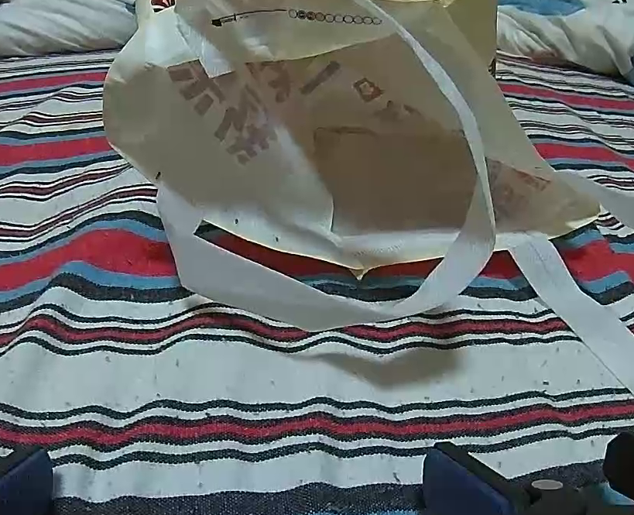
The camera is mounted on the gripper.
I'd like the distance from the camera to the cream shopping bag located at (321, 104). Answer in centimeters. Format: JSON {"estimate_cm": 22.1}
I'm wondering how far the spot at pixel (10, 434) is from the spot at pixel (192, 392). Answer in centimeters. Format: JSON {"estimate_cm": 6.5}
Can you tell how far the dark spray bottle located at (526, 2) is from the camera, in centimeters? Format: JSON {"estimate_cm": null}
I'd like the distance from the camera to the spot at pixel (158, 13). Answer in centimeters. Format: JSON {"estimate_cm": 18.8}
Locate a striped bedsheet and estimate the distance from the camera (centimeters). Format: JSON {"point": [89, 375], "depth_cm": 19.3}
